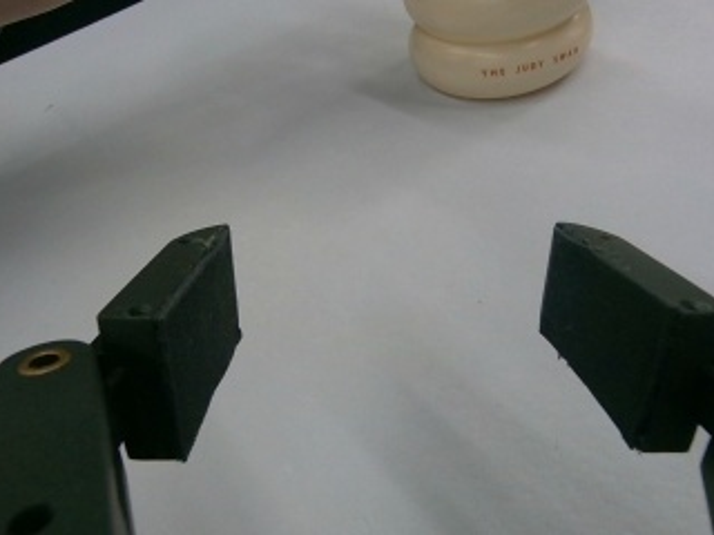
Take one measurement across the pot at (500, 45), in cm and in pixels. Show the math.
True size ≈ 9.3 cm
Edges: (411, 50), (585, 50)
Size in the image = 585 − 411 = 174 px
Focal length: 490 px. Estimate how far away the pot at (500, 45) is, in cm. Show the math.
Depth = focal length × true size / size in the image = 490 × 9.3 / 174 = 26.2 cm
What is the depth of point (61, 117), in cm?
36.8
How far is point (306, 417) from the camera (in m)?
0.168
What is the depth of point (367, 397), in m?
0.168
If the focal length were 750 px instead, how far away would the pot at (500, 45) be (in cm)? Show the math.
Depth = focal length × true size / size in the image = 750 × 9.3 / 174 = 40.1 cm
